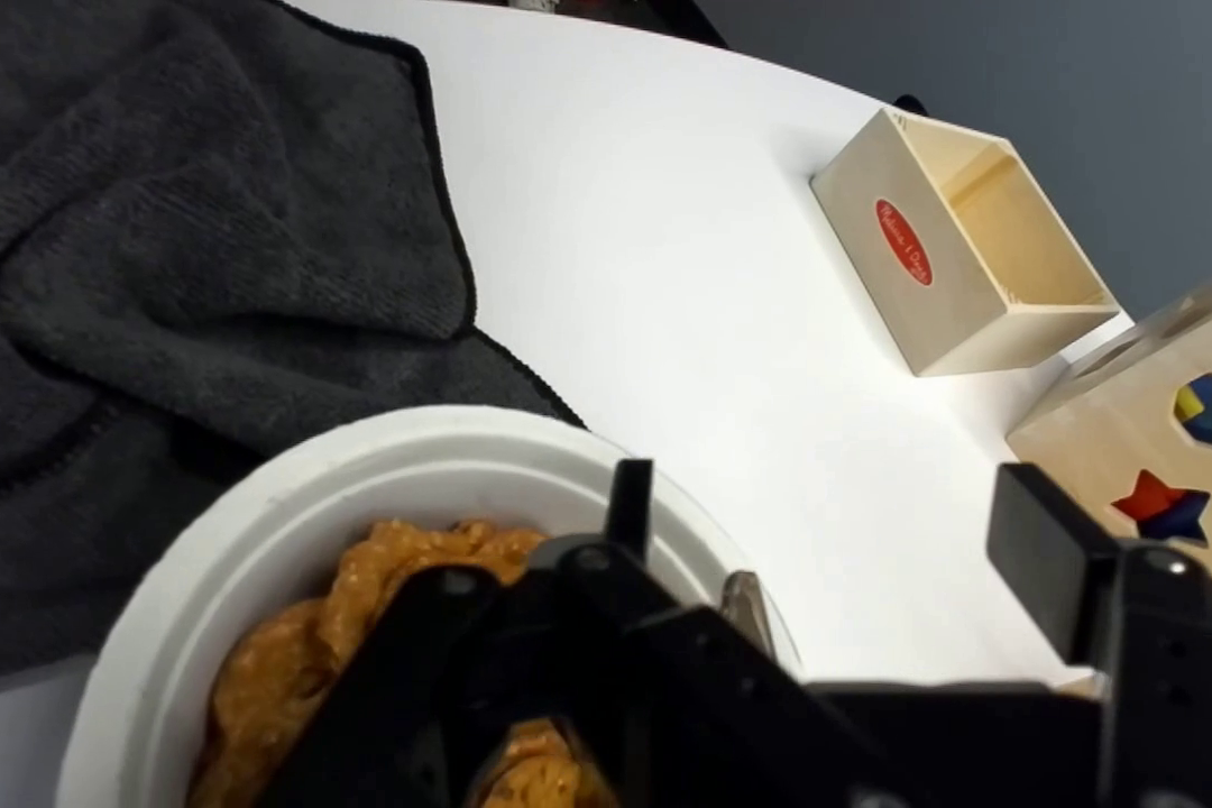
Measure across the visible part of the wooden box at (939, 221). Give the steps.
Real span ≈ 16.9 cm
Edges: (873, 118), (1032, 364)
Span in pixels = √((1032 − 873)² + (364 − 118)²) = 293 px
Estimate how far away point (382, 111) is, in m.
0.31
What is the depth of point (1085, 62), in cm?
146.6
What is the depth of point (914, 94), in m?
1.69
